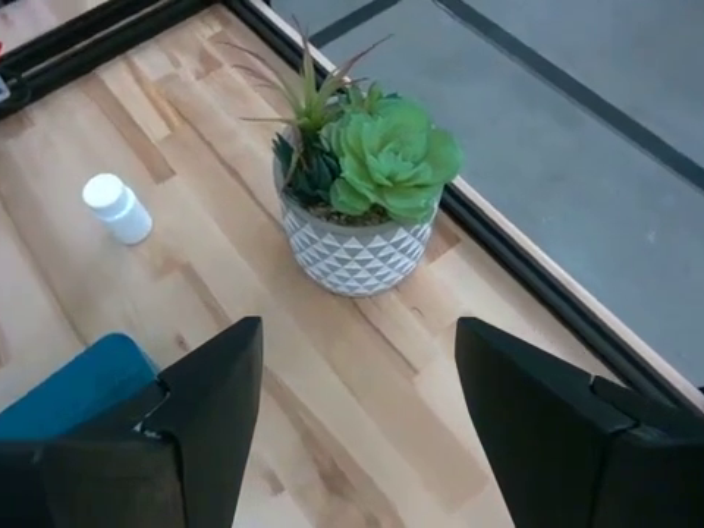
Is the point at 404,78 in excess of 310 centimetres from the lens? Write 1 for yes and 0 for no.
0

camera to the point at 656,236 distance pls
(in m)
1.435 metres or so.

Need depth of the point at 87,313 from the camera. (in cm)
Depth: 44.0 centimetres.

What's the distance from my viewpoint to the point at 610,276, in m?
I'd estimate 1.377 metres.

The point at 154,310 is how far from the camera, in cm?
Close to 44.2 centimetres.

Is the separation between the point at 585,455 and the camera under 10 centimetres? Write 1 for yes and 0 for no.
1

